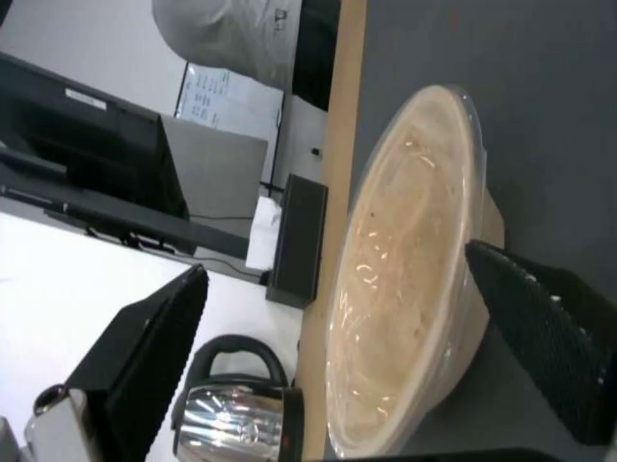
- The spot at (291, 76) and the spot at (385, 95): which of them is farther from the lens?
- the spot at (291, 76)
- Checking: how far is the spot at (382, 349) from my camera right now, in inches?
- 8.8 inches
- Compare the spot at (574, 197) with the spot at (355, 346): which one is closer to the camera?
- the spot at (574, 197)
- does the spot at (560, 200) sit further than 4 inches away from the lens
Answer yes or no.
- yes
